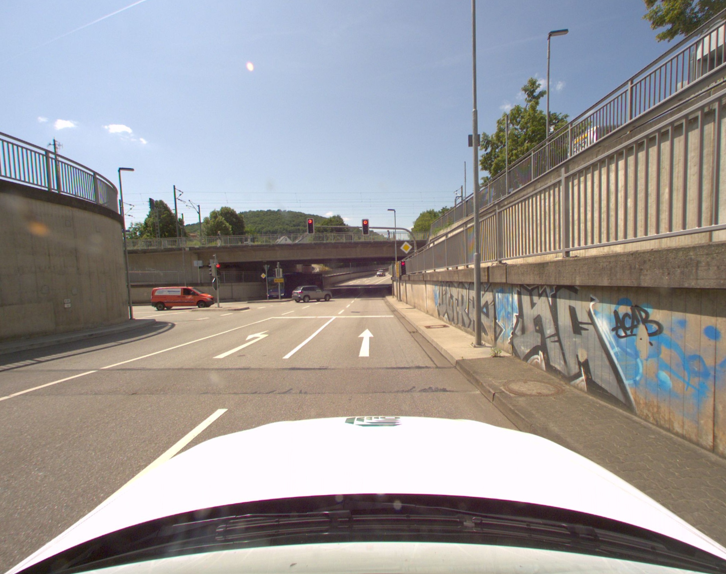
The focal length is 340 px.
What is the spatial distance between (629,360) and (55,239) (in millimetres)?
14868

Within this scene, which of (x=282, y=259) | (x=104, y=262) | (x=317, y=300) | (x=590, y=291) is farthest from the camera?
(x=282, y=259)

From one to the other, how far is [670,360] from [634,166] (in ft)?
6.22

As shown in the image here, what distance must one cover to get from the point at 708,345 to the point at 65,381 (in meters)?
8.37

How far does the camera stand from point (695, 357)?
2.71 meters

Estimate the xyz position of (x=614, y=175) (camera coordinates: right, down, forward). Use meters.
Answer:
(2.73, -1.20, 3.62)

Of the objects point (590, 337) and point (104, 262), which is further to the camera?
point (104, 262)

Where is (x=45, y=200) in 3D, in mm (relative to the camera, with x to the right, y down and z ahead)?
(-9819, -2644, 10635)

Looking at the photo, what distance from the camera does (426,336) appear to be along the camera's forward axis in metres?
9.85

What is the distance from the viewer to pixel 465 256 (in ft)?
31.0

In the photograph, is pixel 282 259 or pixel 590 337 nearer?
pixel 590 337

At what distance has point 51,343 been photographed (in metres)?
9.55

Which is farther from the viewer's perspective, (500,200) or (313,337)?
(313,337)

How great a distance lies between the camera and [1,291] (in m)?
9.36

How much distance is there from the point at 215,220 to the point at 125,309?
5840 centimetres

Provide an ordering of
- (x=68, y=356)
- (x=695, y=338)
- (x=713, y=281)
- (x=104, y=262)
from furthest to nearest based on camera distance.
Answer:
(x=104, y=262) > (x=68, y=356) > (x=695, y=338) > (x=713, y=281)

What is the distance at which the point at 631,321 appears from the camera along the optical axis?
11.0 feet

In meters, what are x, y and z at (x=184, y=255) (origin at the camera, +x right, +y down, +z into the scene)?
(-21.11, -3.70, 40.29)

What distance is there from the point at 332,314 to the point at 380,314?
2.94m

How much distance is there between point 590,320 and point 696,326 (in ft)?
4.26

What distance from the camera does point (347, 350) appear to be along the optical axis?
26.7 ft

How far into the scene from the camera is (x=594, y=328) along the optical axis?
12.9 feet

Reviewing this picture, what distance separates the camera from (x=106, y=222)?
45.6 feet
